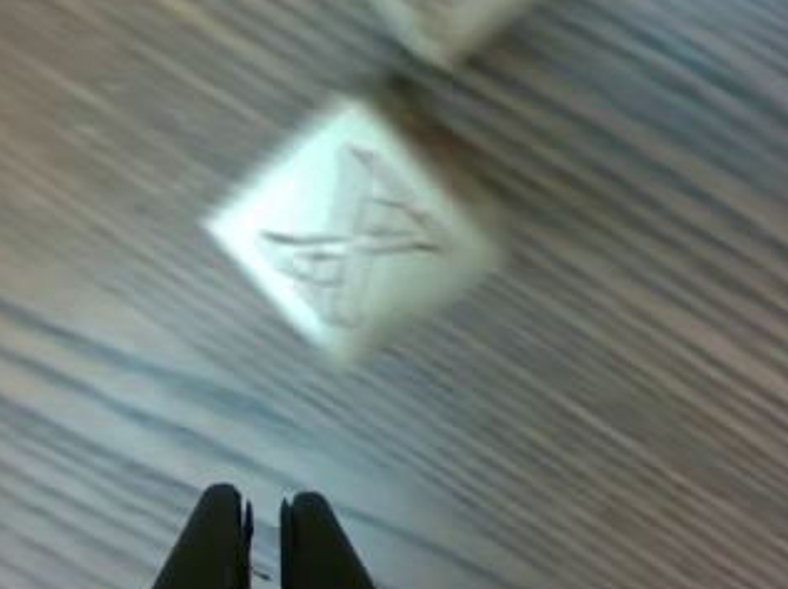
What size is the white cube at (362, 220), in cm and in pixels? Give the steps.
Actual size ≈ 3.1 cm
Edges: (289, 139), (440, 307)
Apparent size = √((440 − 289)² + (307 − 139)²) = 226 px
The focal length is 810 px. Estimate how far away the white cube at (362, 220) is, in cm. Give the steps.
Distance = focal length × actual size / apparent size = 810 × 3.1 / 226 = 11.1 cm
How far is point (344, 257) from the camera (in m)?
0.113
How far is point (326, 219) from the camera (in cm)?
11.3
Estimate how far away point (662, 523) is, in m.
0.142
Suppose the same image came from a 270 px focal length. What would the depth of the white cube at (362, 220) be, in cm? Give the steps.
Distance = focal length × actual size / apparent size = 270 × 3.1 / 226 = 3.7 cm
